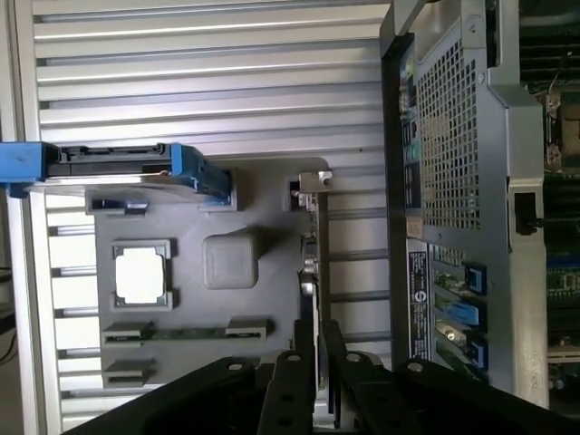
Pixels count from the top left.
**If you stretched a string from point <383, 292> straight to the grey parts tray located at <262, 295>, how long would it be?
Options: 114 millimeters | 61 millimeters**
114 millimeters

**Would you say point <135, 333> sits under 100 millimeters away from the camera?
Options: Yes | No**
No

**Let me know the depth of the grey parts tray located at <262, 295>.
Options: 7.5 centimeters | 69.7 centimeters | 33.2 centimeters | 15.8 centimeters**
33.2 centimeters

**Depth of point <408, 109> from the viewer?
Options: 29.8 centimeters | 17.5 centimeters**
29.8 centimeters

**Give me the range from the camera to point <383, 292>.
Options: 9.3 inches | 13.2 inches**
13.2 inches

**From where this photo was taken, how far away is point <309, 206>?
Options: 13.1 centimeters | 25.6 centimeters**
25.6 centimeters

